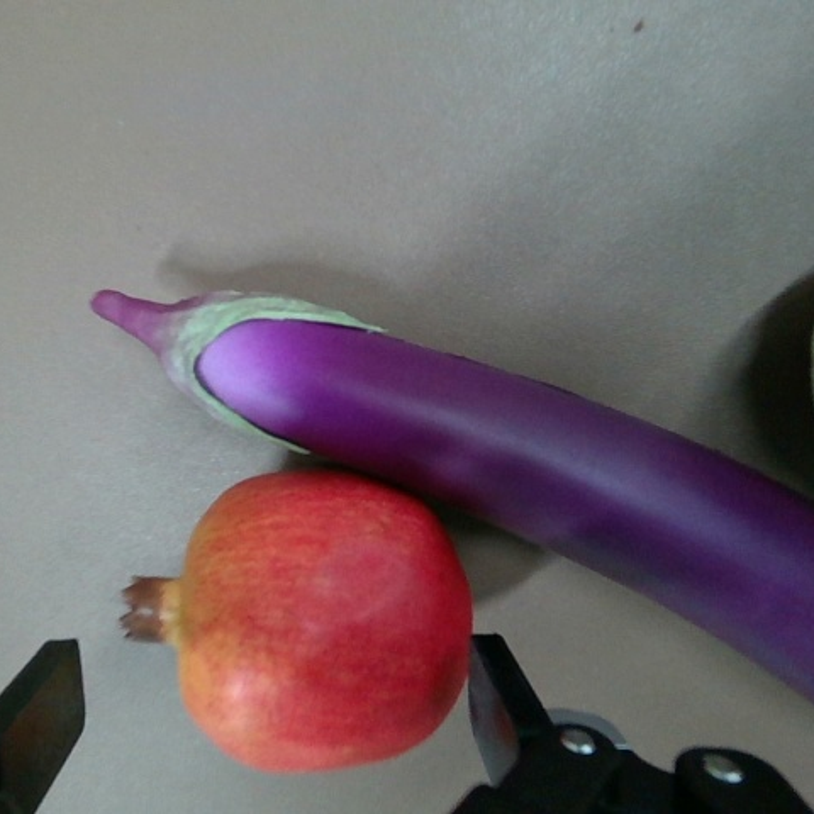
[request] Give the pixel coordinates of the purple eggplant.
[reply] column 536, row 467
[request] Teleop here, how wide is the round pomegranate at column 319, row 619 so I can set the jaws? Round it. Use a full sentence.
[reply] A grasp on the round pomegranate at column 319, row 619 requires a jaw opening of about 7 cm.
